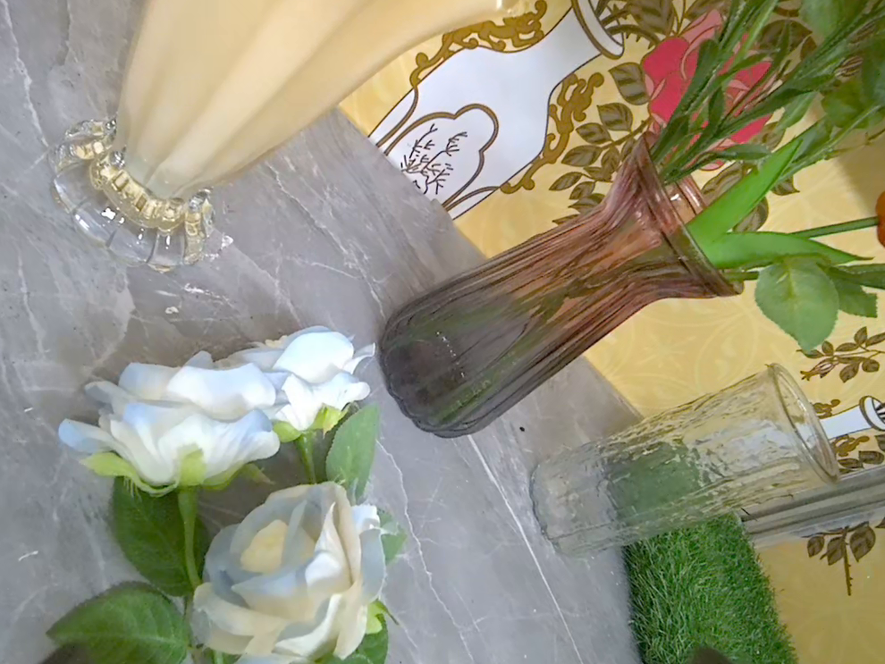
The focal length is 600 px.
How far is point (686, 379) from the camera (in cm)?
73.0
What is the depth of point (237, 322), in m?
0.362
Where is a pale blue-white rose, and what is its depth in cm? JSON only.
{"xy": [293, 574], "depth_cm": 21.8}
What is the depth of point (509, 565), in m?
0.439
